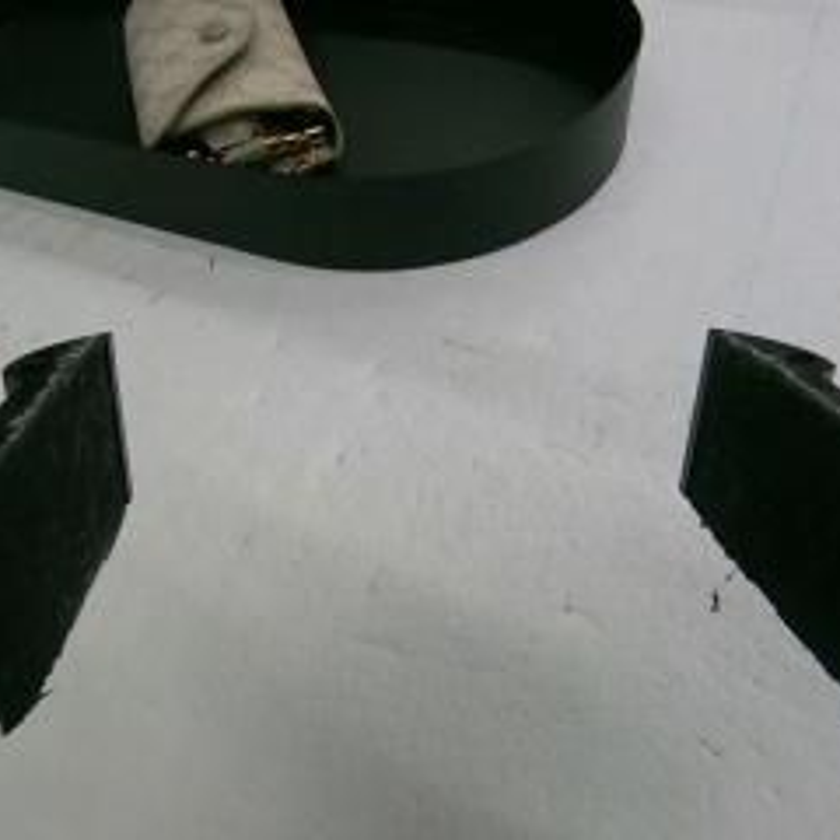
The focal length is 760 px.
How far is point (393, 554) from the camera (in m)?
0.155
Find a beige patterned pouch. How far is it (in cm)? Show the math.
Location: (229, 99)
Endpoints: (134, 85), (316, 85)
Apparent size = 316 - 134 = 182 px
Real size: about 5.9 cm
Depth = focal length * real size / apparent size = 760 * 5.9 / 182 = 24.6 cm
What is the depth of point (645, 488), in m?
0.158
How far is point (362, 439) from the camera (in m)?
0.175
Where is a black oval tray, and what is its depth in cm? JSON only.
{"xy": [477, 89], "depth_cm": 26.9}
